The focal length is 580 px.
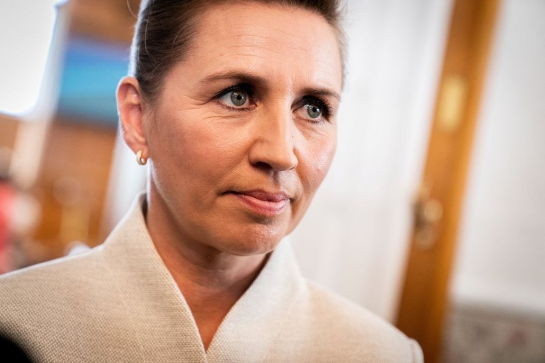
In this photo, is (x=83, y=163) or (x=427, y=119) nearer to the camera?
(x=427, y=119)

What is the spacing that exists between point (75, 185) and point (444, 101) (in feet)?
5.92

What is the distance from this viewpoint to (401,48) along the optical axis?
2449 millimetres

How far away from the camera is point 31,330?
0.85 meters

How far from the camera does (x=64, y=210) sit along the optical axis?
9.42 feet

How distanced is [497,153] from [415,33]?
610 mm

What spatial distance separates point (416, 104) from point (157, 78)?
1.66 m

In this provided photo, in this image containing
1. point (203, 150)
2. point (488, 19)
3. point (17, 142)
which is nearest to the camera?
point (203, 150)

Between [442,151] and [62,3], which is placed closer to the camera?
[442,151]

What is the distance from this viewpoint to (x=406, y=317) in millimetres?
2314

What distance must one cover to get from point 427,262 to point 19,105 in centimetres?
196

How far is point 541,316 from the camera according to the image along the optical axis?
7.72 ft

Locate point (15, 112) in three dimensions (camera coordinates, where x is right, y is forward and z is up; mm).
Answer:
(-1201, 2688, 321)

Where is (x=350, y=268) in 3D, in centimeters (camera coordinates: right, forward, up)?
(35, 253, -38)

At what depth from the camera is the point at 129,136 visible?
999 mm

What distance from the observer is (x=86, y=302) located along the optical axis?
91 cm

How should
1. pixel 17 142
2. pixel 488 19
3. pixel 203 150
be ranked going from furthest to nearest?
pixel 17 142 → pixel 488 19 → pixel 203 150

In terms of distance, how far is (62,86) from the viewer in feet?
9.37

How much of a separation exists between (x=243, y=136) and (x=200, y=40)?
17cm

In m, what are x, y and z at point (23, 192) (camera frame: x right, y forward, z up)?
(-1.18, 2.74, -0.05)

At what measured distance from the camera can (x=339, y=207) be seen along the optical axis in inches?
100

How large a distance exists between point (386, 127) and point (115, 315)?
1.78 meters

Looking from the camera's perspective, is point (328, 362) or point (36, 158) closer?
point (328, 362)
